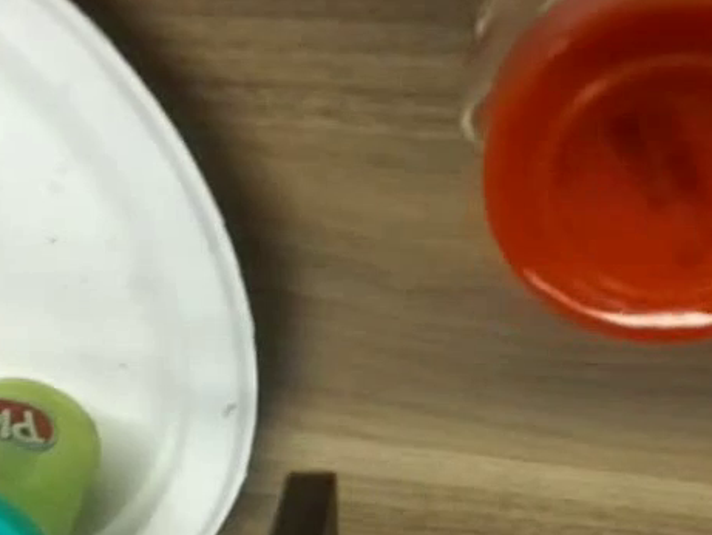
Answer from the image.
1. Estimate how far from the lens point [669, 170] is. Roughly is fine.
0.13 m
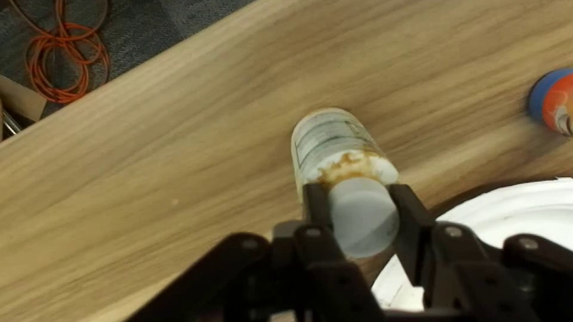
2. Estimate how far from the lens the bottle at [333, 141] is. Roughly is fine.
0.18 m
